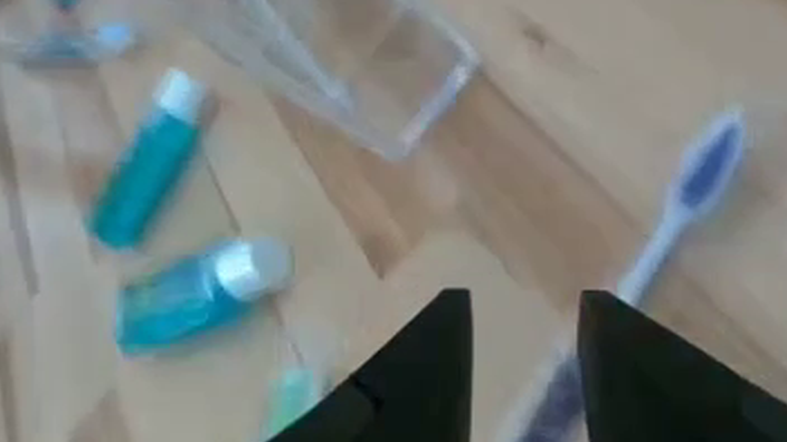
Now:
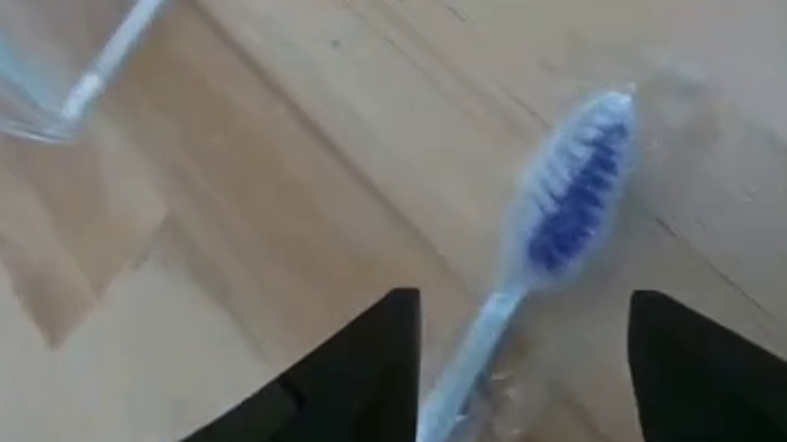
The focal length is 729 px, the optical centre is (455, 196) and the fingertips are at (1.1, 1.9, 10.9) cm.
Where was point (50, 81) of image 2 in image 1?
[392, 123]
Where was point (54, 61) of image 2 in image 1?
[395, 112]
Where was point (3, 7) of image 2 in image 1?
[366, 85]
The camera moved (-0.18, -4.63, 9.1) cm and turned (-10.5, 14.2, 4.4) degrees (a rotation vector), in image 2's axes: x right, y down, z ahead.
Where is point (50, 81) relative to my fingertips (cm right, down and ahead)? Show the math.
Same point in image 1: (392, 123)
Lens distortion: small
Corrected for the turn = (392, 123) rotated by (10.5, -14.2, -4.4) degrees = (184, -12)
Disparity in x = 184 - 50 = 134 px
Pixels from centre = 184 - 455 = -271 px
Depth = (focal length * move right - pixels from centre * move ahead) / disparity = (729 * (-0.18) - (-271) * 9.1) / 134 = (-131.22 - (-2466.1)) / 134 = 2334.88 / 134 = 17.4 cm
Right of the camera = (x - centre x) * depth / focal length = (50 - 455) * 17.4 / 729 = -9.7 cm
Down from the camera = (y - centre y) * depth / focal length = (81 - 196) * 17.4 / 729 = -2.7 cm
From the fingertips = (right, down, depth) - fingertips = (-9.7, -2.7, 17.4) - (1.1, 1.9, 10.9) = (-10.8, -4.6, 6.5) cm
Would closing now pinch that exact spot? no
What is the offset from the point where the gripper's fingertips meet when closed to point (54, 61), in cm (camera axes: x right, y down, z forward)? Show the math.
Same point in image 1: (395, 112)
Lens distortion: small
Corrected for the turn = (395, 112) rotated by (10.5, -14.2, -4.4) degrees = (186, -24)
Disparity in x = 186 - 54 = 132 px
Pixels from centre = 186 - 455 = -269 px
Depth = (focal length * move right - pixels from centre * move ahead) / disparity = (729 * (-0.18) - (-269) * 9.1) / 132 = (-131.22 - (-2447.9)) / 132 = 2316.68 / 132 = 17.6 cm
Right of the camera = (x - centre x) * depth / focal length = (54 - 455) * 17.6 / 729 = -9.7 cm
Down from the camera = (y - centre y) * depth / focal length = (61 - 196) * 17.6 / 729 = -3.3 cm
From the fingertips = (right, down, depth) - fingertips = (-9.7, -3.3, 17.6) - (1.1, 1.9, 10.9) = (-10.8, -5.2, 6.7) cm
Would closing now pinch that exact spot? no
